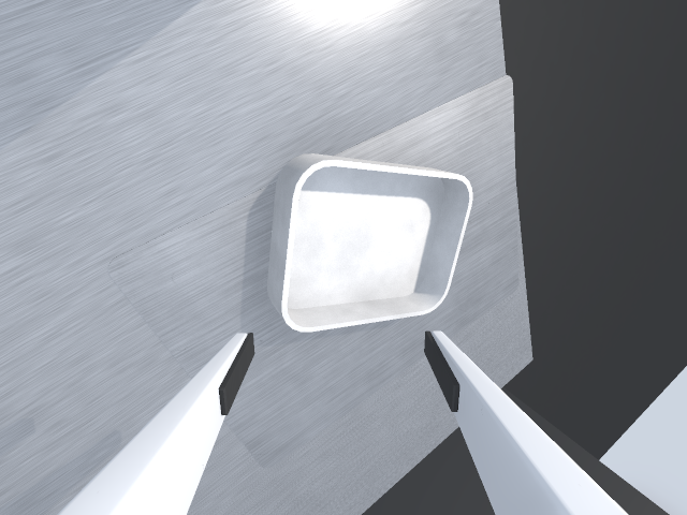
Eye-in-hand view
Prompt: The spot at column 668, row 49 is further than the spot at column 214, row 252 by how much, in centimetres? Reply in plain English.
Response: Seen from the camera, the spot at column 668, row 49 lies further off than the spot at column 214, row 252 by about 148.3 cm.

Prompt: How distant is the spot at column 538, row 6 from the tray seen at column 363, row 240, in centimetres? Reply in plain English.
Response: Measured point to point, the tray seen at column 363, row 240 and the spot at column 538, row 6 are 144.7 cm apart.

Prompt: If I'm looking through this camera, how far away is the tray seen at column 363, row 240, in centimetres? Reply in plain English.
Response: The camera is separated from the tray seen at column 363, row 240 by 28.4 cm.

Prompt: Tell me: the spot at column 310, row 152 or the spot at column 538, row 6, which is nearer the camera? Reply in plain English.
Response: Between the spot at column 538, row 6 and the spot at column 310, row 152, the nearer to the camera turns out to be the spot at column 310, row 152.

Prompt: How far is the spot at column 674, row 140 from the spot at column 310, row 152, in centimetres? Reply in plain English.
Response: The spot at column 674, row 140 and the spot at column 310, row 152 are 273.6 cm apart.

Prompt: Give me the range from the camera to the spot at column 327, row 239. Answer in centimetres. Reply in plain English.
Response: In this image, the depth of the spot at column 327, row 239 is roughly 26.8 cm.

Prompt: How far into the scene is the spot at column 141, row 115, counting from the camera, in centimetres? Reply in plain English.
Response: The spot at column 141, row 115 sits 18.8 cm from the camera.

